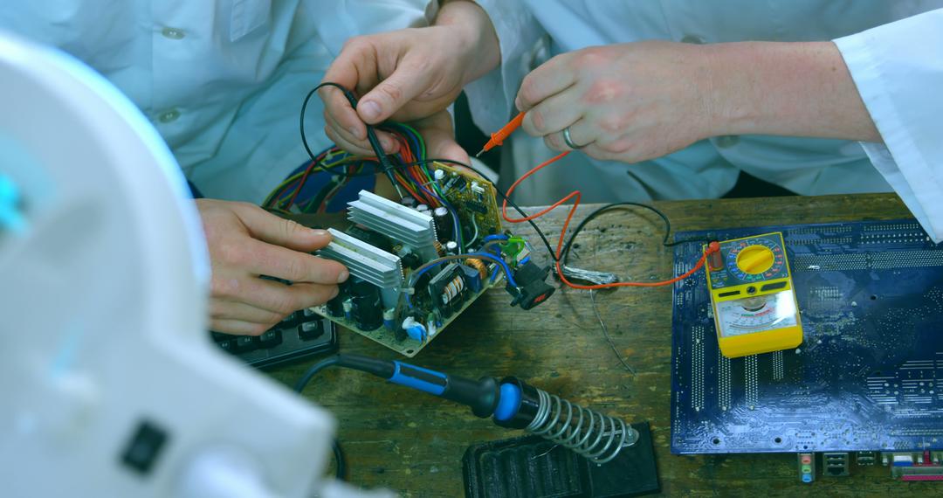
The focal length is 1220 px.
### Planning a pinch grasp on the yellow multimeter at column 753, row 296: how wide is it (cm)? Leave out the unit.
6.8

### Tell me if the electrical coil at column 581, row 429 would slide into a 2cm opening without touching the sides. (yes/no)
no

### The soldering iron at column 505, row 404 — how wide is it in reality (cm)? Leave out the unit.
3.6

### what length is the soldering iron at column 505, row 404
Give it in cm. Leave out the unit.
24.7

